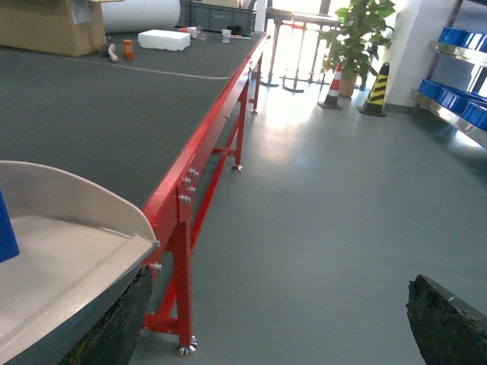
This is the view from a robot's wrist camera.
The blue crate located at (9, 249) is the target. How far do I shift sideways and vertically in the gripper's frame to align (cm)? left by 21.8 centimetres, down by 10.3 centimetres
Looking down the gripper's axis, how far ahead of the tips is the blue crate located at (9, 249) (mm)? 118 millimetres
